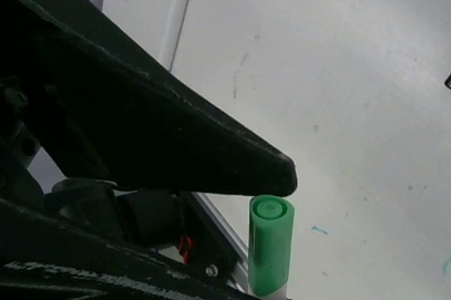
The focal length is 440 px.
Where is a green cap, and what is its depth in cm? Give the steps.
Location: (269, 211)
Edges: (250, 245), (291, 246)
Size in pixels = √((291 - 250)² + (246 - 245)²) = 41 px
Physical size ≈ 1.1 cm
Distance = focal length · physical size / size in pixels = 440 · 1.1 / 41 = 11.8 cm
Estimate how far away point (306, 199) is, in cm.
35.1
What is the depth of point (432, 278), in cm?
28.3
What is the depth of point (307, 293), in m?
0.38
